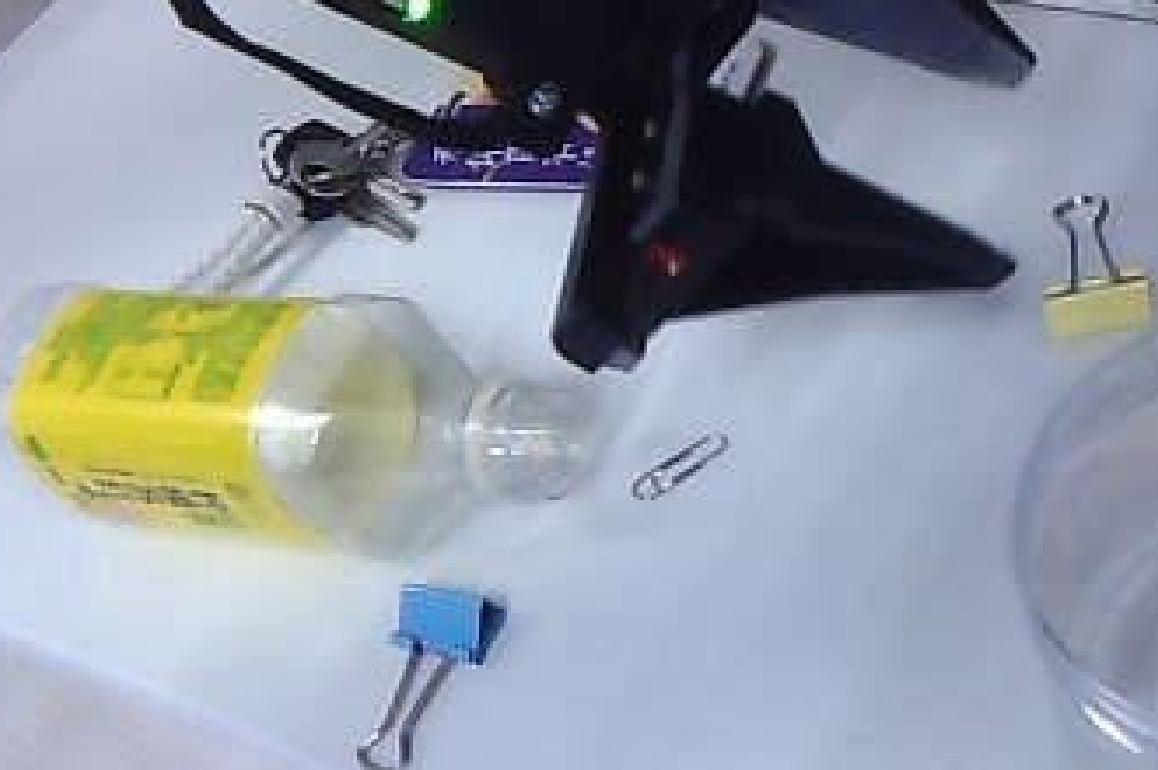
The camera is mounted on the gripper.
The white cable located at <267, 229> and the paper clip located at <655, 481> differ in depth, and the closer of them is the paper clip.
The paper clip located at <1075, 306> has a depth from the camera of 39.0 cm.
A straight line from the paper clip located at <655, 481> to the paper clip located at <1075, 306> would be 11.5 cm long.
